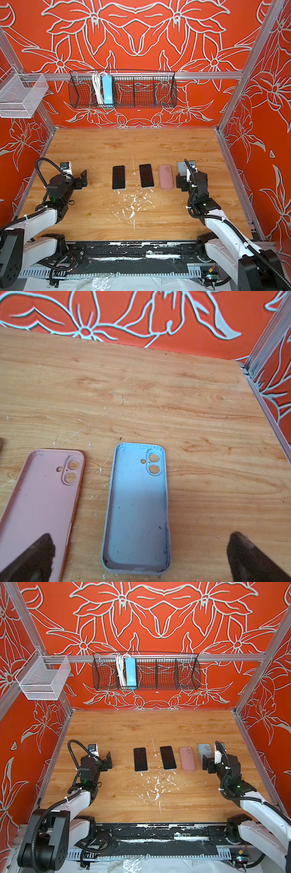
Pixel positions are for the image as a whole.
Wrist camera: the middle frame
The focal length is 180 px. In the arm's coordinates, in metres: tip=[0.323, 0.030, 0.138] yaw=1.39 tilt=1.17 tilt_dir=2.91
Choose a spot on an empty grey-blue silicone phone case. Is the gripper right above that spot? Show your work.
Empty grey-blue silicone phone case: pixel (136, 508)
Going straight down, the gripper lands at: (127, 570)
Offset right in the image ≈ 0.009 m
Offset up in the image ≈ 0.060 m
Image right, in the arm's axes = (cos(yaw), sin(yaw)) = (cos(1.39), sin(1.39)) = (0.180, 0.984)
Image up, in the arm's axes = (-sin(yaw), cos(yaw)) = (-0.984, 0.180)
Move = offset right · image right + offset up · image up = 0.009 · (0.180, 0.984) + 0.060 · (-0.984, 0.180) = (-0.057, 0.020) m
Goal = tip + move = (0.323, 0.030) + (-0.057, 0.020) = (0.266, 0.050) m
Length of the move = √((-0.057)² + 0.020²) = 0.060 m
Lined up (within 0.02 m)? 0.060 ≥ 0.02, so no
